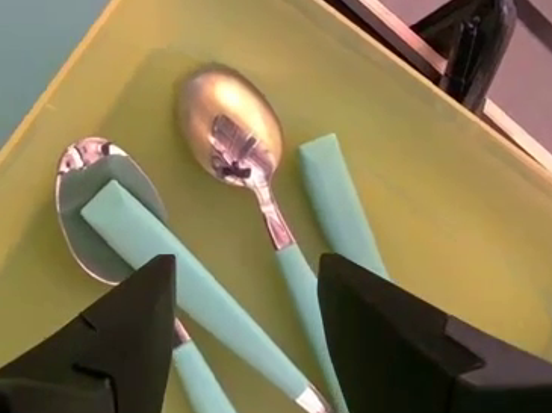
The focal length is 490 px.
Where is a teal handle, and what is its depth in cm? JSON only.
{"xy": [132, 230], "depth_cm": 17.5}
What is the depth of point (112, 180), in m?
0.174
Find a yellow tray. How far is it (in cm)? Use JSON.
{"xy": [498, 244], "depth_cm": 21.8}
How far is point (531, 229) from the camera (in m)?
0.199
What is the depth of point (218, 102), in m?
0.187
